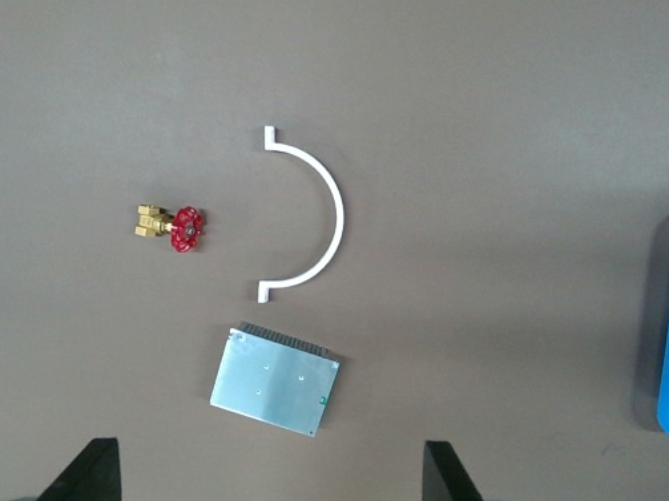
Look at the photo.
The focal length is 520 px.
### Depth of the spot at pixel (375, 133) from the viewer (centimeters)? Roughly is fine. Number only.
58

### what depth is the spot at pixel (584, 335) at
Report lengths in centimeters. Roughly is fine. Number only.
61

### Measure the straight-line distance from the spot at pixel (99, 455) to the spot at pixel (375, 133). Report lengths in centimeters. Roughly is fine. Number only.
50

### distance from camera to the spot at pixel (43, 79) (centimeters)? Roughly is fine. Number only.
58

